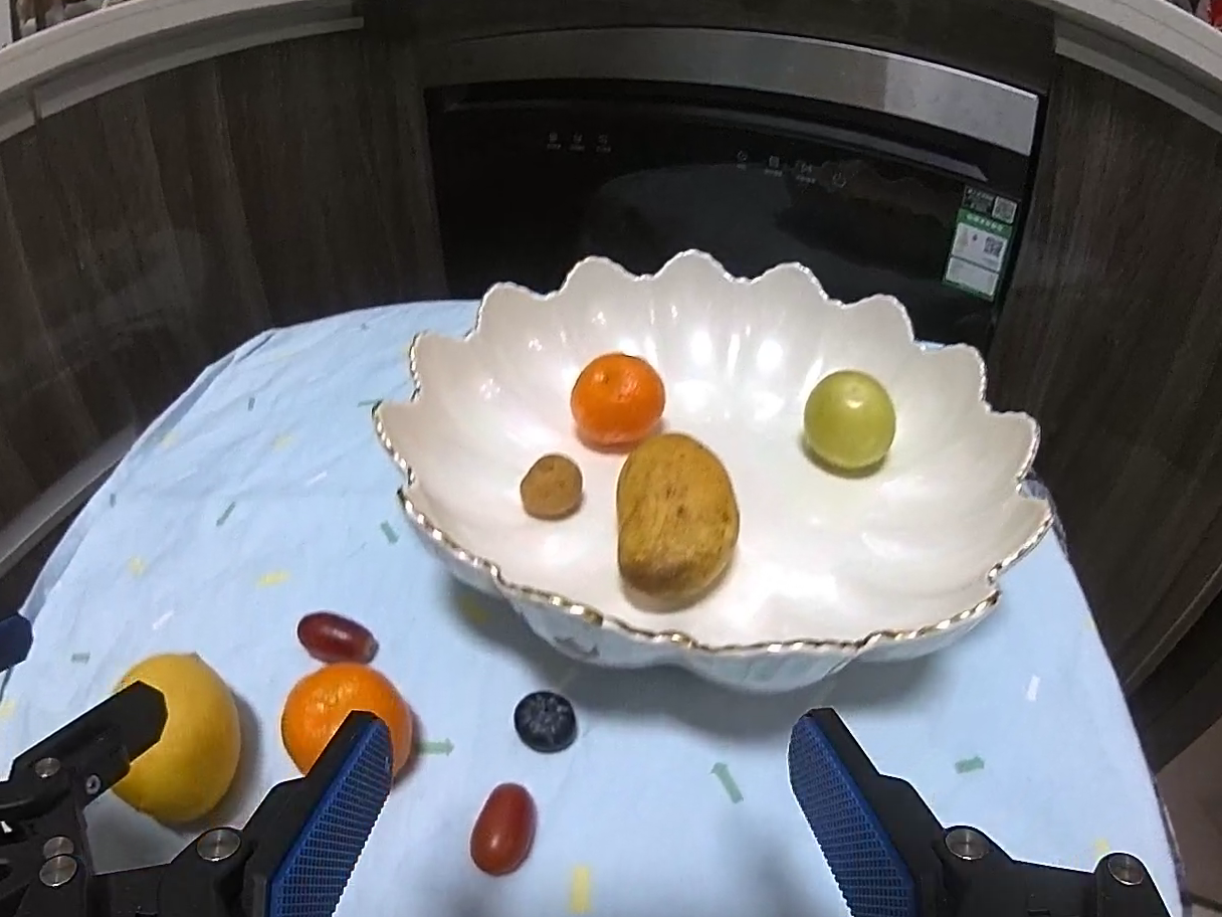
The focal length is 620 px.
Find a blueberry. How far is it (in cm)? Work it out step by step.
Position in the image: (544, 720)
Edge pixels: (515, 721), (576, 721)
Span in pixels = 576 − 515 = 61 px
Physical span ≈ 2.1 cm
Depth = focal length × physical span / span in pixels = 620 × 2.1 / 61 = 21.3 cm
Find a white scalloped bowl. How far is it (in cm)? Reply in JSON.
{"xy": [890, 561], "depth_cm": 24.4}
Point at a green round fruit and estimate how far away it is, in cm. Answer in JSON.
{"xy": [851, 407], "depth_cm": 26.9}
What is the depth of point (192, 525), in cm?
28.4
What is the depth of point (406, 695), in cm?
22.1
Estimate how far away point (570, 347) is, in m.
0.332
